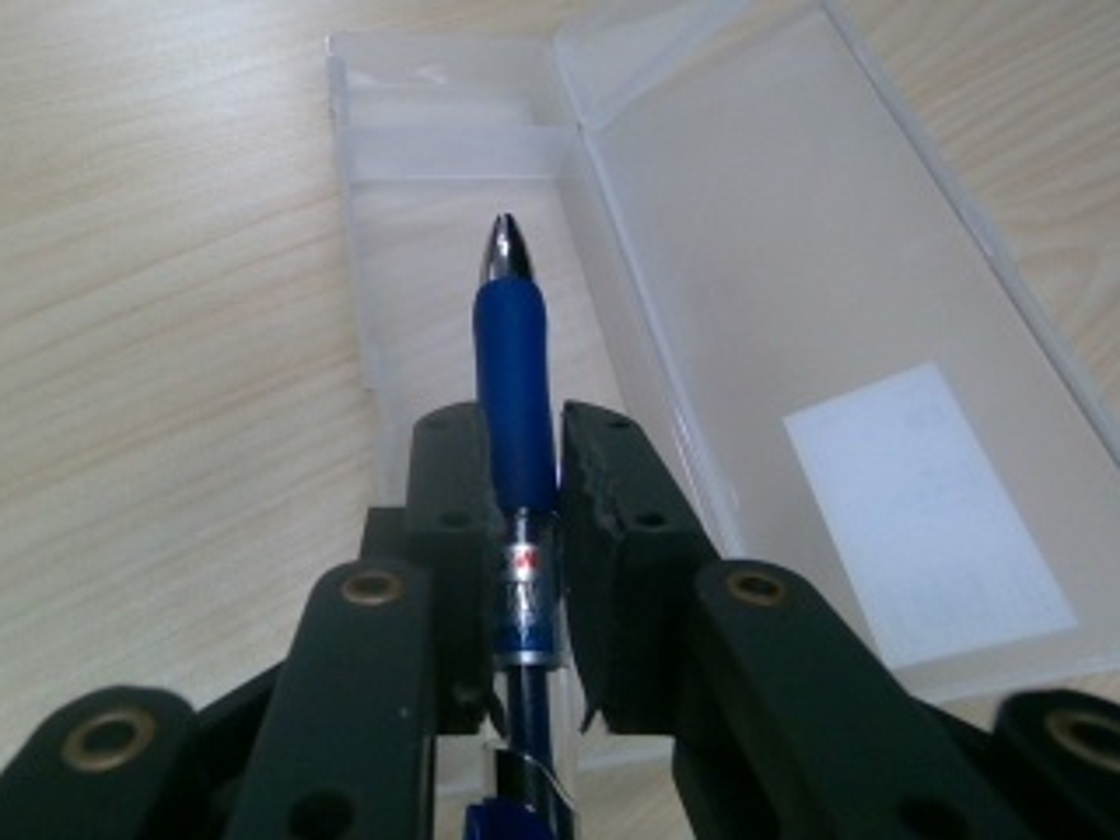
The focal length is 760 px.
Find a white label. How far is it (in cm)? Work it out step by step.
Pixel: (946, 565)
Opposite edges: (873, 385), (982, 646)
Size in the image = √((982 − 873)² + (646 − 385)²) = 283 px
True size ≈ 5.4 cm
Depth = focal length × true size ÷ size in the image = 760 × 5.4 ÷ 283 = 14.5 cm
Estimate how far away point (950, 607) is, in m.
0.14
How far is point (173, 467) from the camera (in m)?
0.17
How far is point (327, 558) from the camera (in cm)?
16.9
